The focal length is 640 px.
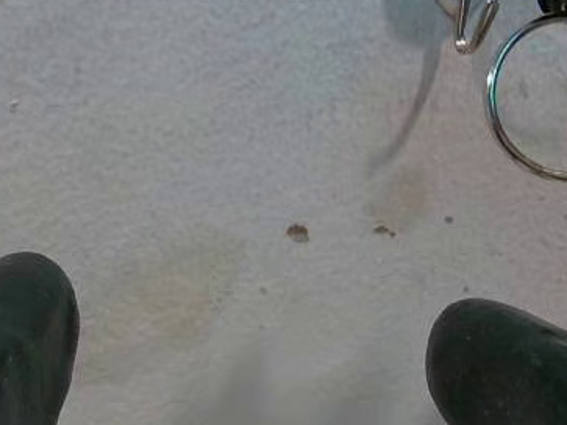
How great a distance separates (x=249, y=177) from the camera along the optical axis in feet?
0.74

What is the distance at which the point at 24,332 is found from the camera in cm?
7.4

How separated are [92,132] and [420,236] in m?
0.13

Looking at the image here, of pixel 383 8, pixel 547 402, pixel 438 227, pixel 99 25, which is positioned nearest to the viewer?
pixel 547 402

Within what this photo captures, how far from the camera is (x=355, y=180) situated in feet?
0.78

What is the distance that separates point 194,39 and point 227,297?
0.09m

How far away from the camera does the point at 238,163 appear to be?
224mm

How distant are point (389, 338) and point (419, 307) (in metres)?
0.02

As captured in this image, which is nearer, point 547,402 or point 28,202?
point 547,402

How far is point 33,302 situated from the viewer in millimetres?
83

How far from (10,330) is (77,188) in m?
0.14

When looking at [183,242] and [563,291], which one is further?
[563,291]

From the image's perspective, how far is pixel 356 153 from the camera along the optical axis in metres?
0.24

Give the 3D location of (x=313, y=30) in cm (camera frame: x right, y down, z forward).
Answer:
(0.9, -6.0, 22.0)

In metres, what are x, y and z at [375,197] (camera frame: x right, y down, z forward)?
(0.034, -0.005, 0.243)

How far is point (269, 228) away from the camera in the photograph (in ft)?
0.77

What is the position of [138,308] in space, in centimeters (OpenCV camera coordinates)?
(-5.3, 3.5, 22.7)

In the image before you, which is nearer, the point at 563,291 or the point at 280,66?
the point at 280,66

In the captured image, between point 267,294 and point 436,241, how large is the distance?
2.76 inches

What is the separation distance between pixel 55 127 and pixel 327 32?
9.6cm

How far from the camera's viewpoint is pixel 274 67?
219mm

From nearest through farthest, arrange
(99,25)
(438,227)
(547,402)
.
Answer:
1. (547,402)
2. (99,25)
3. (438,227)

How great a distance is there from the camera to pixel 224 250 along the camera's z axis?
231mm
